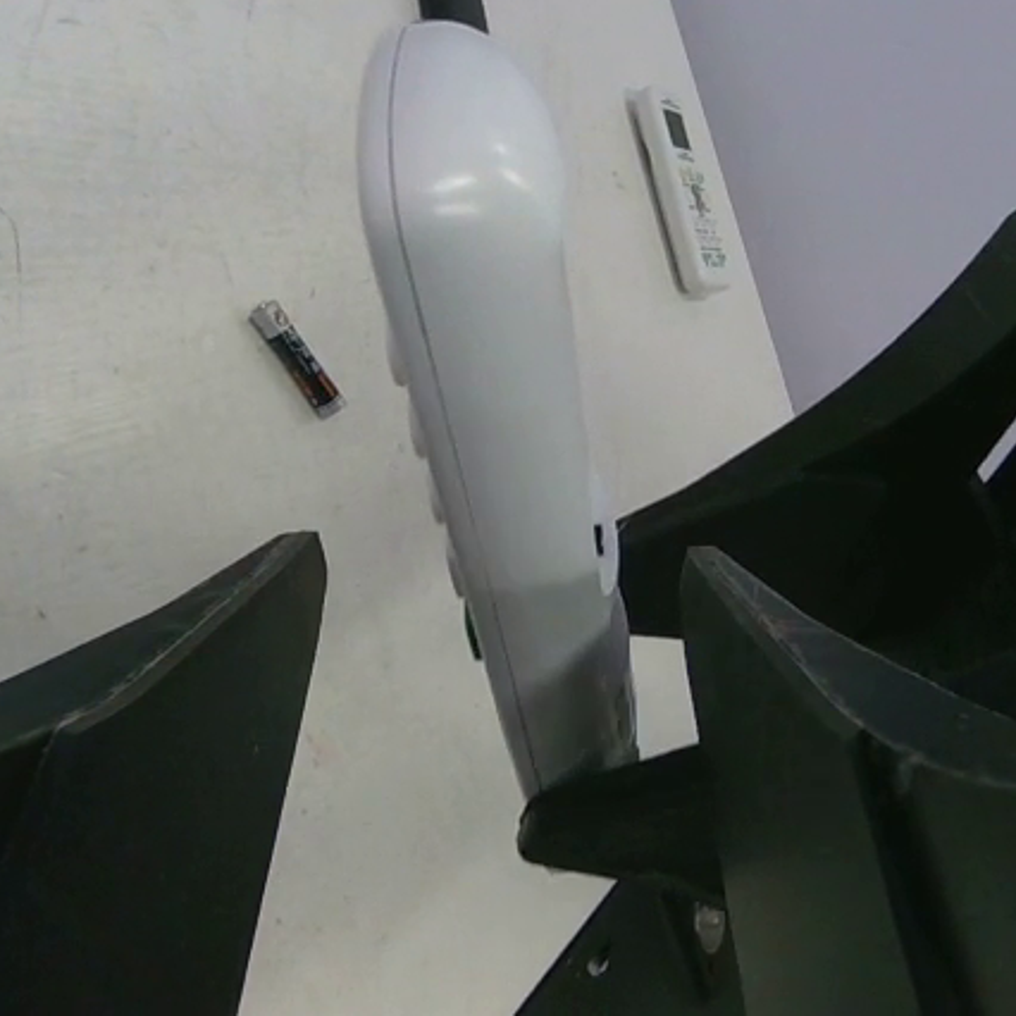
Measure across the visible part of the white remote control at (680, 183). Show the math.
Physical span ~ 13.3 cm
Endpoints: (653, 86), (711, 292)
Apparent span = sqrt((711 - 653)**2 + (292 - 86)**2) = 214 px
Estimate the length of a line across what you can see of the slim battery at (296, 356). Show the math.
Physical span ~ 4.2 cm
Endpoints: (259, 305), (335, 409)
Apparent span = sqrt((335 - 259)**2 + (409 - 305)**2) = 129 px
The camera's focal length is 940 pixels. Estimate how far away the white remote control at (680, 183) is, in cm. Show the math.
Distance from the camera = focal length * physical span / apparent span = 940 * 13.3 / 214 = 58.4 cm
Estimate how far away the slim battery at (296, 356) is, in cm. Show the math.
Distance from the camera = focal length * physical span / apparent span = 940 * 4.2 / 129 = 30.6 cm
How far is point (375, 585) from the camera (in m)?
0.325
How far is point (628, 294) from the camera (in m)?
0.529
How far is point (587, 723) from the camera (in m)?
0.143
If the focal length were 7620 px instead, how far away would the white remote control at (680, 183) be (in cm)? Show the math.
Distance from the camera = focal length * physical span / apparent span = 7620 * 13.3 / 214 = 473.6 cm
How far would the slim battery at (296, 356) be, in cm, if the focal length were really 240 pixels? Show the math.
Distance from the camera = focal length * physical span / apparent span = 240 * 4.2 / 129 = 7.8 cm
